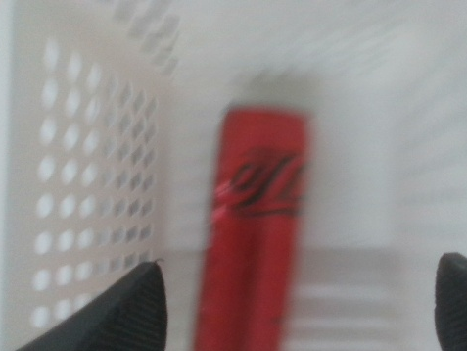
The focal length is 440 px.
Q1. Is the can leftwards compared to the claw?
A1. Yes

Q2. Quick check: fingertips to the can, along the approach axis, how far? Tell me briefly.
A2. Something like 104 mm.

